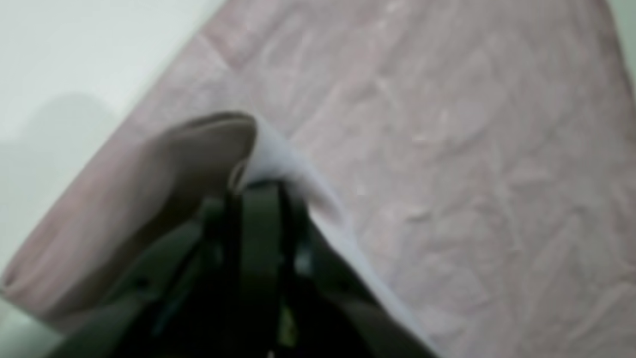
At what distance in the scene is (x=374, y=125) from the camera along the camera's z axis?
0.221 meters

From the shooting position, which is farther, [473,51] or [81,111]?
[473,51]

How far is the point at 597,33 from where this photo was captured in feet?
1.170

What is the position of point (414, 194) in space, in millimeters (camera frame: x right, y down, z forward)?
(47, 8, 240)

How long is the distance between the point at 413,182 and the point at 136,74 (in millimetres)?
142

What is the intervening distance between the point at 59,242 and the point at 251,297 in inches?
2.92

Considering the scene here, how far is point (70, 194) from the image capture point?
0.440 feet

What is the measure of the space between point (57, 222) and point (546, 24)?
0.297 metres

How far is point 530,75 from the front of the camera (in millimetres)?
303

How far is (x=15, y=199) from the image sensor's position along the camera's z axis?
0.415ft

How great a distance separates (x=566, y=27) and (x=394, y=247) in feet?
0.653

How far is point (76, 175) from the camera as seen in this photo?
0.449 feet

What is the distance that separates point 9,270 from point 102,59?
7.0 centimetres

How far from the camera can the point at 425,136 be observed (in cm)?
24.4

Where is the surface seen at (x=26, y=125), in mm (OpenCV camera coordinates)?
(-85, -16, 129)

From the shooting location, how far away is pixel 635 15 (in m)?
0.397

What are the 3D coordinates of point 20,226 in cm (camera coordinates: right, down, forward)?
(-8.8, 1.3, 12.7)

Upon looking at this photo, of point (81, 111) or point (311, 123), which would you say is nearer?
point (81, 111)

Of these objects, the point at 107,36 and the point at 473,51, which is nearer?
the point at 107,36

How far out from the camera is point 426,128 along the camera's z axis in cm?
24.4
